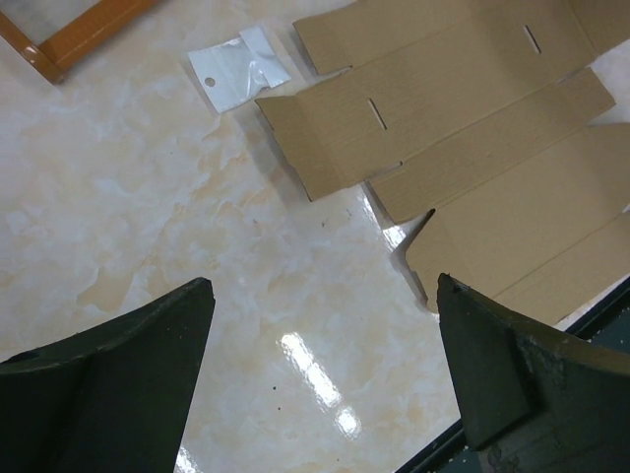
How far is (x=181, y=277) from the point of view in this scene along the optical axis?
0.289 m

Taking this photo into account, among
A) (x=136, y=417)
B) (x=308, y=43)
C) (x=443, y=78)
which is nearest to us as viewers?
(x=136, y=417)

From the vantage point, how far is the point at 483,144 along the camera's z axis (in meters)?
0.339

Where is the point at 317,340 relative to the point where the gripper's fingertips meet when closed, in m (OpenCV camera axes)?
(-0.003, 0.062, 0.153)

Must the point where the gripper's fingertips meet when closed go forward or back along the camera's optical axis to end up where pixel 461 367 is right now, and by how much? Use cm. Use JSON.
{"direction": "back", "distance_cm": 2.8}

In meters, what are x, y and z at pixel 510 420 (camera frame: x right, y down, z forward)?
(0.044, 0.043, 0.089)

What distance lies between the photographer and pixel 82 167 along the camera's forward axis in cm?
28.4

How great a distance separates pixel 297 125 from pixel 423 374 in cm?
22.5

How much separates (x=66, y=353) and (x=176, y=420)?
0.162ft

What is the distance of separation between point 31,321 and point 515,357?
311 millimetres

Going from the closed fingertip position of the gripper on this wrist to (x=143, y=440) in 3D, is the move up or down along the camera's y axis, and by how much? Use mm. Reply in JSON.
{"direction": "down", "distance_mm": 31}

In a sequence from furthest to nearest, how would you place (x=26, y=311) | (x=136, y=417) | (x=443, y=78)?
(x=443, y=78) > (x=26, y=311) > (x=136, y=417)

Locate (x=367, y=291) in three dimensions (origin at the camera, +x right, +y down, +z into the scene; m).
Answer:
(0.039, 0.044, 0.313)

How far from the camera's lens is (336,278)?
0.309m

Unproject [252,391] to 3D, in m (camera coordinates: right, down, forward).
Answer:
(-0.051, 0.117, 0.291)

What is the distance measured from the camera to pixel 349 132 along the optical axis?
321 millimetres

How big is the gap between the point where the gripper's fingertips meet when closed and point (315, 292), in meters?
0.158

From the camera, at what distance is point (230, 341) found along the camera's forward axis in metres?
0.292

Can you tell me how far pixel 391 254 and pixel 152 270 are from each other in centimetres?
18.8

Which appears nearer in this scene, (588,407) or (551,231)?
(588,407)

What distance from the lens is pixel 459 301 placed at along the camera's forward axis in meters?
0.123

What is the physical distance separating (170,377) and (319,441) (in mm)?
226

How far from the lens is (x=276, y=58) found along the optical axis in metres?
0.315

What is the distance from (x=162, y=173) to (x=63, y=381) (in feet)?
0.825

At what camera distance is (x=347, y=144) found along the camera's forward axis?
32.0 centimetres

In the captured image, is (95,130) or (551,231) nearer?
(95,130)

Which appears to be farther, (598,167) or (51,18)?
(598,167)
